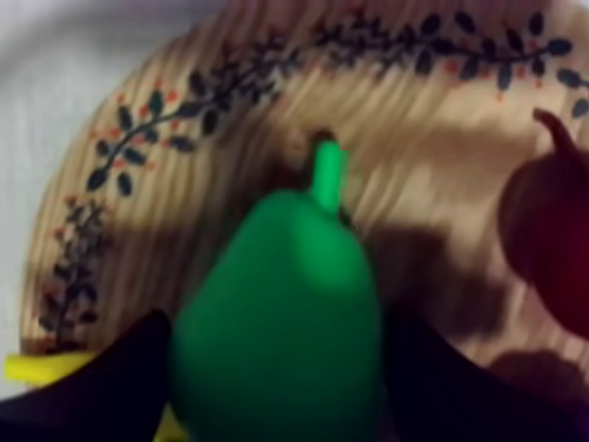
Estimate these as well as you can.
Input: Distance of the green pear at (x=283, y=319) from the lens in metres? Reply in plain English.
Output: Close to 0.096 m.
